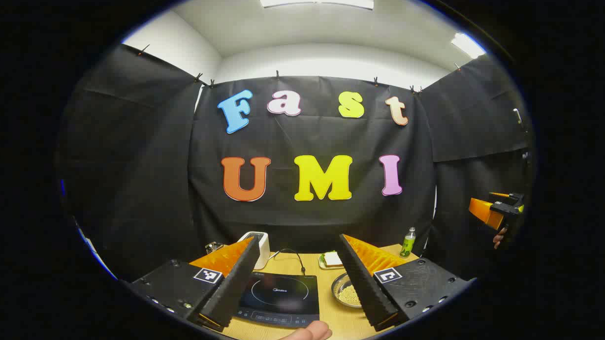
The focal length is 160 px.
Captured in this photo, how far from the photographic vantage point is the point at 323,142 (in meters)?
0.967

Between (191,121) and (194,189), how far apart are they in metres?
0.553

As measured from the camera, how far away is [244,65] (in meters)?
1.137

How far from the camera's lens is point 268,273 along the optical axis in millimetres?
526

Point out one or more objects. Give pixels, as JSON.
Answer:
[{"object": "induction cooktop", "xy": [279, 297]}]

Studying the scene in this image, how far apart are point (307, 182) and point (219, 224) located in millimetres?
669

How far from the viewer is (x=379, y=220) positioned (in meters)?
0.932

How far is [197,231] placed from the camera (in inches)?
32.71

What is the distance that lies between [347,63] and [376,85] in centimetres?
37.5

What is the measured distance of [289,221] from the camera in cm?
91.5

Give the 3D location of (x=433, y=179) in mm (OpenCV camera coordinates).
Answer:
(1069, 92, 955)

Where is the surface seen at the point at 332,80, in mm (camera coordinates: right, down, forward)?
(230, -780, 1012)

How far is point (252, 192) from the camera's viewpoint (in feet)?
3.026

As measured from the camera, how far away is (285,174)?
37.09 inches

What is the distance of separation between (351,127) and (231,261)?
1.047 meters
